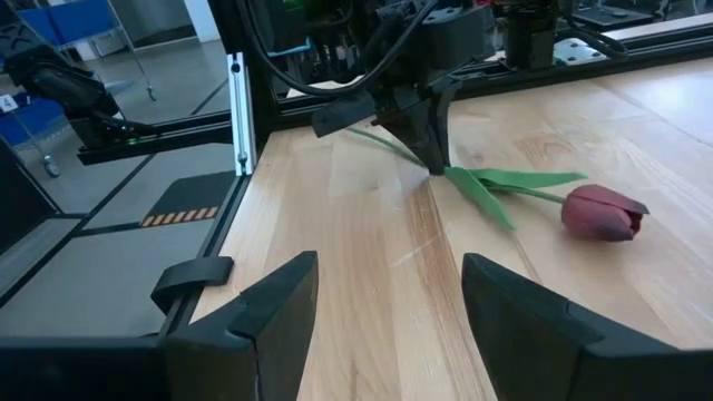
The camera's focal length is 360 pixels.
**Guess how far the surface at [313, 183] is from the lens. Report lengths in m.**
~0.362 m

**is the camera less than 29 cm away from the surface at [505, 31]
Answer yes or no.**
no

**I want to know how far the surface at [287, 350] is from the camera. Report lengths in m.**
~0.075 m

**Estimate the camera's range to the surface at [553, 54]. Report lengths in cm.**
~44.6 cm

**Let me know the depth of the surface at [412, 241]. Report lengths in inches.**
~10.6 in

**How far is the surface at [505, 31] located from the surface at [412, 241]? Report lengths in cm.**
~34.5 cm

